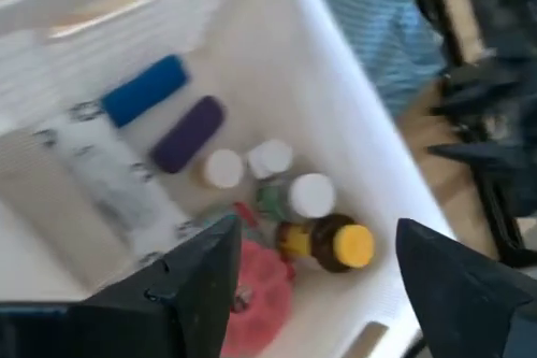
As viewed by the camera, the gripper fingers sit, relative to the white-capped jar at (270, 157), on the right.
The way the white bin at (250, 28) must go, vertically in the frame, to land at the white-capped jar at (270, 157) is down.
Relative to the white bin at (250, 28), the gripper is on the right.
